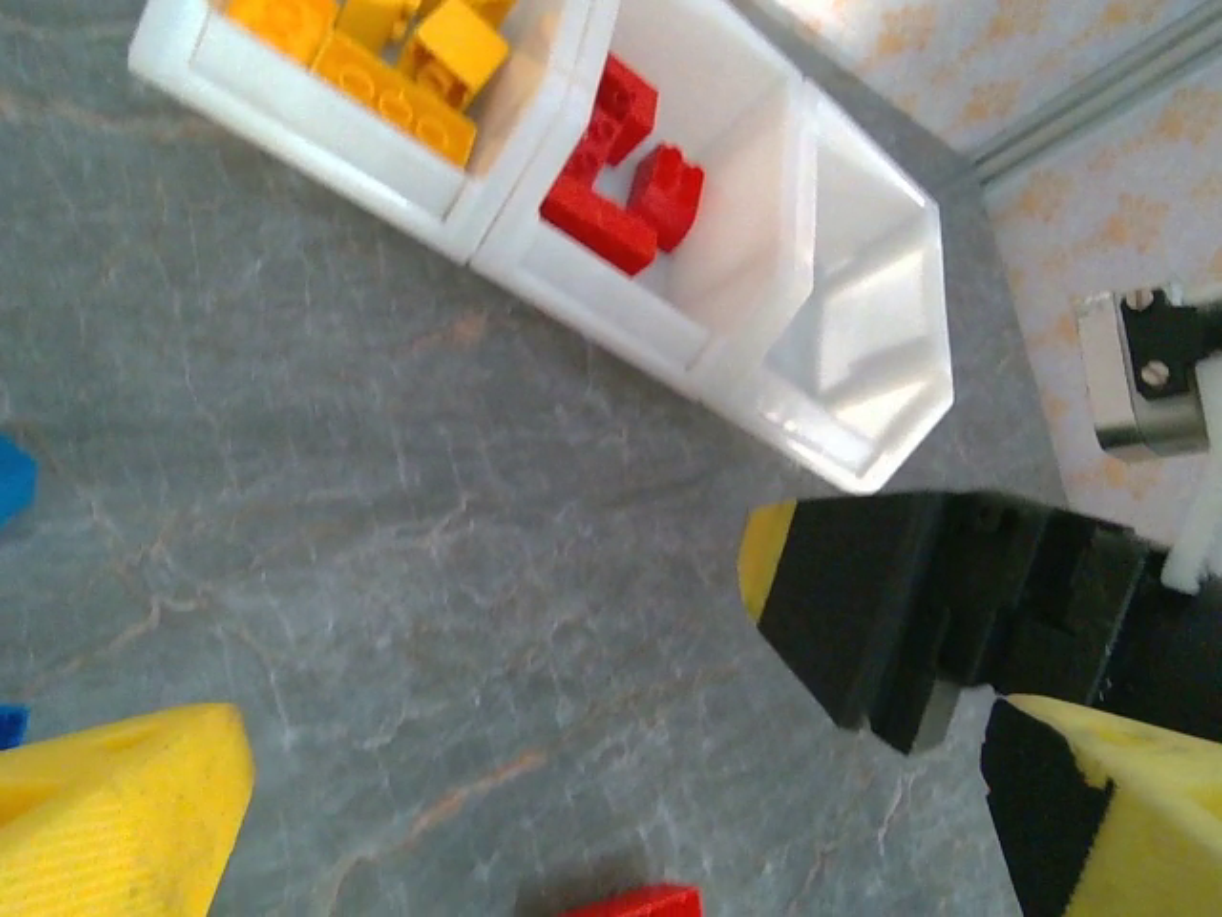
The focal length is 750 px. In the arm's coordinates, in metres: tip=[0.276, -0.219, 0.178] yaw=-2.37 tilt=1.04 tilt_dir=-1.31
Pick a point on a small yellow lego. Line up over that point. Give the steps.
Small yellow lego: pixel (455, 52)
Going straight down, the gripper lands at: (248, 761)
Gap right in the image ~ 0.023 m
Gap up in the image ~ 0.268 m
Image right, in the arm's axes = (cos(yaw), sin(yaw)) = (cos(-2.37), sin(-2.37)) = (-0.717, -0.697)
Image up, in the arm's axes = (-sin(yaw), cos(yaw)) = (0.697, -0.717)
Move = gap right * image right + gap up * image up = 0.023 * (-0.717, -0.697) + 0.268 * (0.697, -0.717) = (0.170, -0.208) m
Goal = tip + move = (0.276, -0.219) + (0.170, -0.208) = (0.446, -0.427) m
Length of the move = sqrt(0.170**2 + (-0.208)**2) = 0.269 m
Already lined up (within 0.02 m)? 0.269 >= 0.02, so no
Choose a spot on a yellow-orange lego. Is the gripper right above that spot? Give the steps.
Yellow-orange lego: pixel (346, 65)
Going straight down, the gripper lands at: (248, 761)
Gap right in the image ~ -0.015 m (measured parallel to the ground, though from here the point appears right of the landing spot)
Gap up in the image ~ 0.241 m
Image right, in the arm's axes = (cos(yaw), sin(yaw)) = (cos(-2.37), sin(-2.37)) = (-0.717, -0.697)
Image up, in the arm's axes = (-sin(yaw), cos(yaw)) = (0.697, -0.717)
Move = gap right * image right + gap up * image up = -0.015 * (-0.717, -0.697) + 0.241 * (0.697, -0.717) = (0.179, -0.162) m
Goal = tip + move = (0.276, -0.219) + (0.179, -0.162) = (0.455, -0.381) m
Length of the move = sqrt(0.179**2 + (-0.162)**2) = 0.241 m
Lined up (within 0.02 m)? 0.241 >= 0.02, so no
